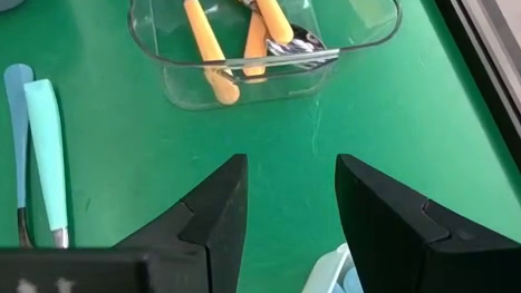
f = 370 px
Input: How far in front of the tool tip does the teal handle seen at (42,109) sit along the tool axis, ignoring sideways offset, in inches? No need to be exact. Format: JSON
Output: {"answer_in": 6}
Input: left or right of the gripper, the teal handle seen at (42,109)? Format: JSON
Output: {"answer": "left"}
